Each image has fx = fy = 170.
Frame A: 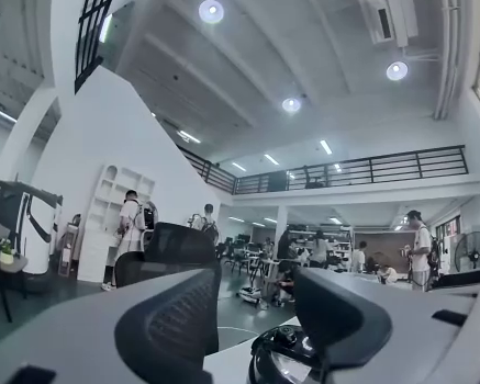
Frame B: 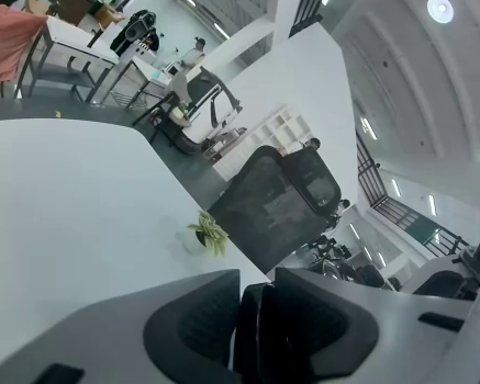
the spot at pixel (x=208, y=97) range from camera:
1.97 metres
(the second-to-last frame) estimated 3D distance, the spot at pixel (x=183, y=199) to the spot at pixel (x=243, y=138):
4.90 metres
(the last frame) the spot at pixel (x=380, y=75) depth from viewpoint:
3.67 metres
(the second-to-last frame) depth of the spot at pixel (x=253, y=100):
5.59 metres
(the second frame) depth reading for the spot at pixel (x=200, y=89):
1.92 metres
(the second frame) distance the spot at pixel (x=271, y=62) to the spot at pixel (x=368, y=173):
4.53 metres
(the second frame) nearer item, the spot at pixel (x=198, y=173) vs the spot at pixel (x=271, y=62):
The spot at pixel (x=198, y=173)
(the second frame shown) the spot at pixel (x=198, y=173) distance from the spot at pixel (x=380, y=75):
6.50 metres
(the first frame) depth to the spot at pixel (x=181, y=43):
3.85 metres
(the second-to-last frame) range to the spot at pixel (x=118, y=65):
3.71 metres
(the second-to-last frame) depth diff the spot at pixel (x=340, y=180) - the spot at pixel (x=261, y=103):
-1.46 metres
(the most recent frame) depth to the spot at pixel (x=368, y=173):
4.57 metres
